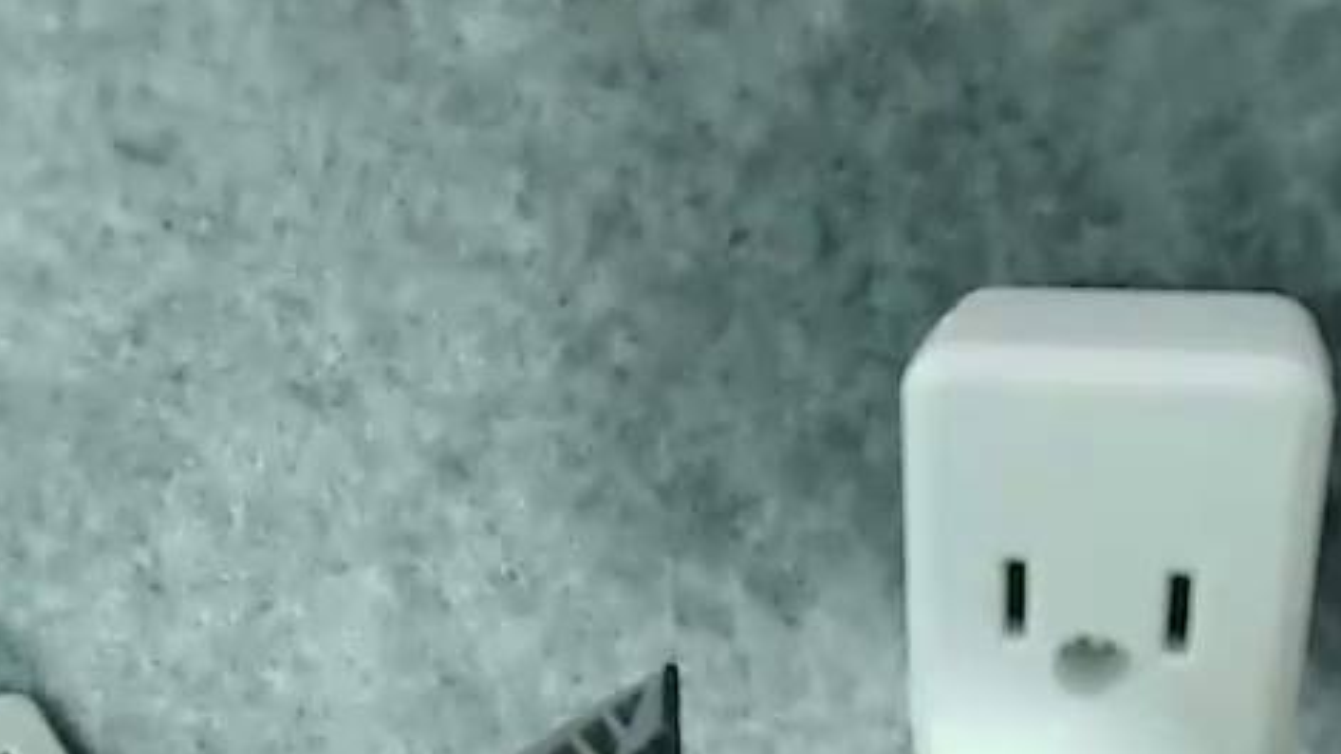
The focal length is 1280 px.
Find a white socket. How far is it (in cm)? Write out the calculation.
Position in the image: (1120, 590)
Edge pixels: (909, 623), (1308, 623)
Size in the image = 1308 - 909 = 399 px
True size: about 3.0 cm
Distance from the camera = focal length * true size / size in the image = 1280 * 3.0 / 399 = 9.6 cm
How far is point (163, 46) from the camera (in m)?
0.130
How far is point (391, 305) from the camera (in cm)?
13.2
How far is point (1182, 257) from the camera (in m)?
0.105
